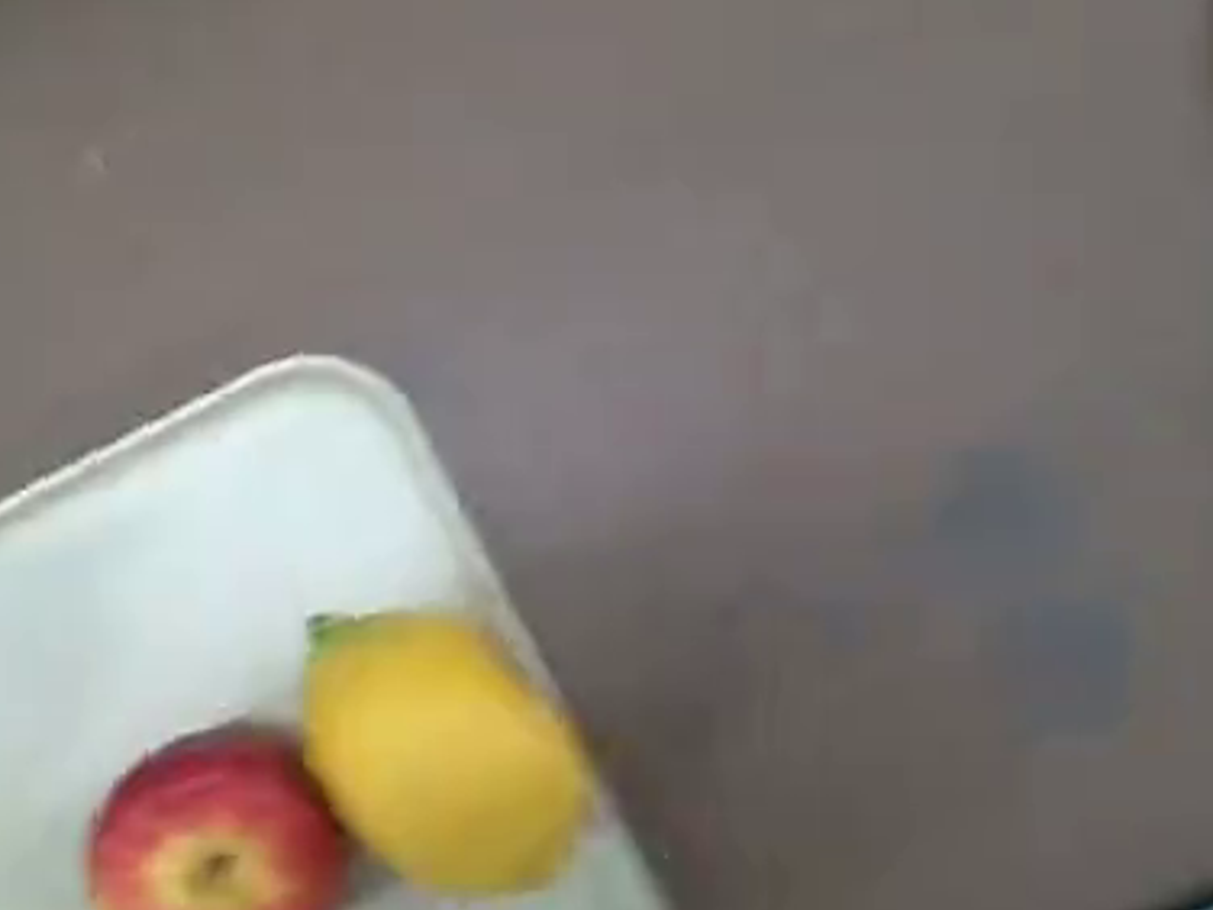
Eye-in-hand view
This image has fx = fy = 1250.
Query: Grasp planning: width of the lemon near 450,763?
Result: I'd estimate 0.072 m.
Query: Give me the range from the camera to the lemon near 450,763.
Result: About 0.309 m from the camera.
